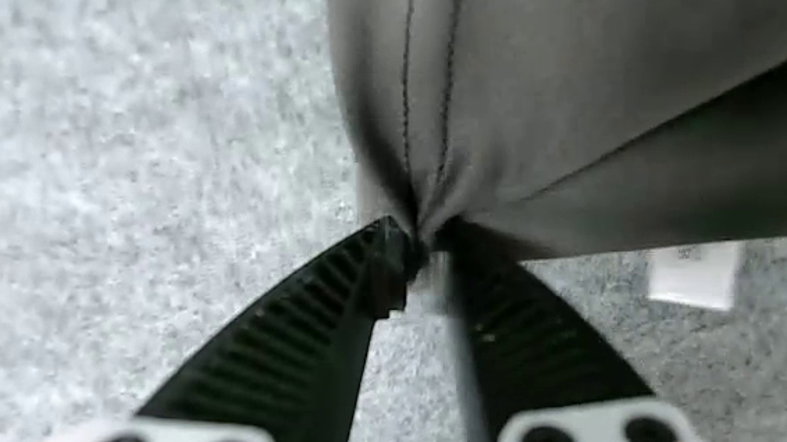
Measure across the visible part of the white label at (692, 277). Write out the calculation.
Physical size ≈ 1.9 cm
Opposite edges: (648, 277), (736, 277)
Apparent size = 736 − 648 = 88 px
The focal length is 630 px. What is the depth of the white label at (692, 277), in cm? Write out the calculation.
Depth = focal length × physical size ÷ apparent size = 630 × 1.9 ÷ 88 = 13.6 cm
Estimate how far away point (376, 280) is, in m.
0.115
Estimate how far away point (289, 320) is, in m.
0.098
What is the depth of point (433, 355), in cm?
14.8
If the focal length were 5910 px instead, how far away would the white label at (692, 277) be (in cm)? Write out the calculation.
Depth = focal length × physical size ÷ apparent size = 5910 × 1.9 ÷ 88 = 127.6 cm
